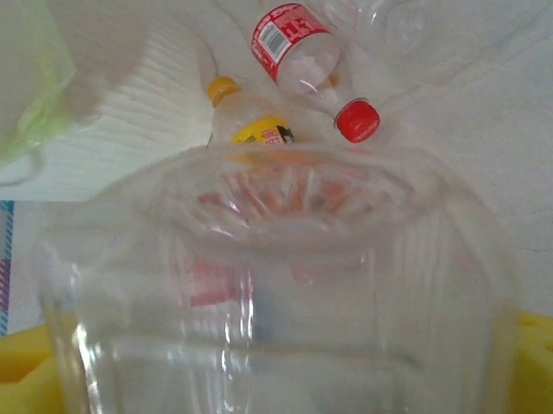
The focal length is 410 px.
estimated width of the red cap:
1.1 inches
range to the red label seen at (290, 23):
12.7 inches
